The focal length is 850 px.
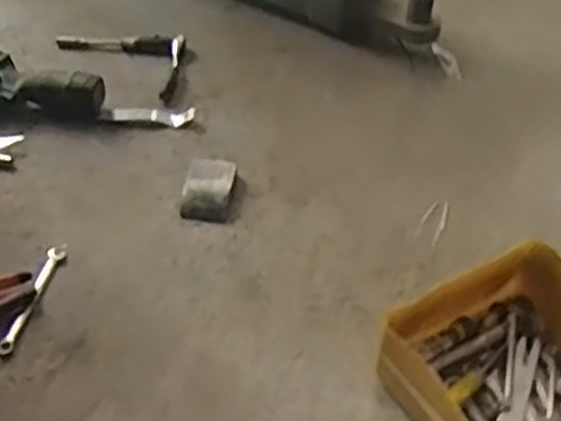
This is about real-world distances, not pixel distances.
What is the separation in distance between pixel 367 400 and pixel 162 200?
14.25 inches

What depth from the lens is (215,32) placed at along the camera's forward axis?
137.0 cm

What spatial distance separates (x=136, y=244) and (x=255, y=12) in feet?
1.875

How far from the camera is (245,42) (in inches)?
52.56

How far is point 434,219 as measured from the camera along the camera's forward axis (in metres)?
1.033

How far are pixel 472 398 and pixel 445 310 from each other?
9.3 cm

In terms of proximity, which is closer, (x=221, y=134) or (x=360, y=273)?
(x=360, y=273)

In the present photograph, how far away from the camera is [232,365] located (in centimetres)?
87.9

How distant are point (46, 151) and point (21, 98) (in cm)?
8.5

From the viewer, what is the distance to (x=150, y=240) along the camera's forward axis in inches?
39.11

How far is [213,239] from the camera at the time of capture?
39.53 inches

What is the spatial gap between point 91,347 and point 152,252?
0.146 m

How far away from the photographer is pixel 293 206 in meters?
1.037

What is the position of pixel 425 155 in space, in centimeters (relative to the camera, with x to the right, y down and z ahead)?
(19.4, -7.5, 116.0)

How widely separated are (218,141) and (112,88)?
0.205m

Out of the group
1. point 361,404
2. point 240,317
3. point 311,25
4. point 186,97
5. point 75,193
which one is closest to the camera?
point 361,404

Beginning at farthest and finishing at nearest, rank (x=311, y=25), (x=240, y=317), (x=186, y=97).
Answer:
(x=311, y=25), (x=186, y=97), (x=240, y=317)

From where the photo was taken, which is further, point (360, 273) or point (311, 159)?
point (311, 159)

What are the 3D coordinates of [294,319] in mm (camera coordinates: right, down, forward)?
(14, 119, 930)

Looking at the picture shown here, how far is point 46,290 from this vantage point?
92.9cm

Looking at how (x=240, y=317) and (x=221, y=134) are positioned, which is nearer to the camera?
(x=240, y=317)

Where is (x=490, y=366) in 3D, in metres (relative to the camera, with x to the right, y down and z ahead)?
(0.209, 0.156, 0.872)

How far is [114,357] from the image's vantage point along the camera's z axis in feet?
2.866
